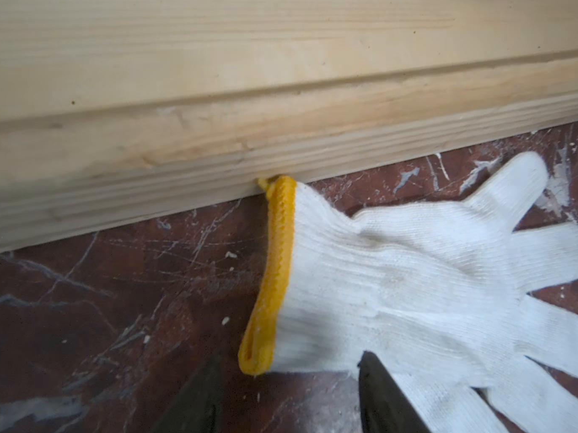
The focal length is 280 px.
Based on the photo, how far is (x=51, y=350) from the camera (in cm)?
10.6

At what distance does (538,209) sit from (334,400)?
0.530 feet

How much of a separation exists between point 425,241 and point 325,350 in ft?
0.23

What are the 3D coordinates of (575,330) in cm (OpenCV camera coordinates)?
(15.5, 5.7, 15.4)

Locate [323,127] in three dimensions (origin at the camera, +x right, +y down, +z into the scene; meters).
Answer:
(0.011, -0.027, 0.091)

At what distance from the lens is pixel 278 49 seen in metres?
0.15

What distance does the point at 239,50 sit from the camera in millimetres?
141

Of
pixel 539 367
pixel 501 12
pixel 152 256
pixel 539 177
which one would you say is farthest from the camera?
pixel 501 12

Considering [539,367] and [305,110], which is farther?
[539,367]

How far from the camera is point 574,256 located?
0.17m

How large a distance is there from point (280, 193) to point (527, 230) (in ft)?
0.50

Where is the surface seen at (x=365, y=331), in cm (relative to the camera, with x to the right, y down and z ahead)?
(3.1, 4.3, 11.6)

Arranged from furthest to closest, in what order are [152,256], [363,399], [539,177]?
[539,177] > [152,256] > [363,399]

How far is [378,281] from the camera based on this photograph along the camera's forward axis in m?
0.12

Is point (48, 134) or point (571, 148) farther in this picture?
point (571, 148)

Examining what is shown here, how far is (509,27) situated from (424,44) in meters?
0.08

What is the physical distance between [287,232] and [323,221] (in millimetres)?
19

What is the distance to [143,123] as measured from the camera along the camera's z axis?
76 millimetres

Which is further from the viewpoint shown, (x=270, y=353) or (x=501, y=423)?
(x=501, y=423)

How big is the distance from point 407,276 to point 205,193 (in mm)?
92

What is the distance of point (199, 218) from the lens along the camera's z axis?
127mm

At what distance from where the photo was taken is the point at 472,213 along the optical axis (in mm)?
153

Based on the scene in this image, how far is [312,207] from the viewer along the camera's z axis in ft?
0.38
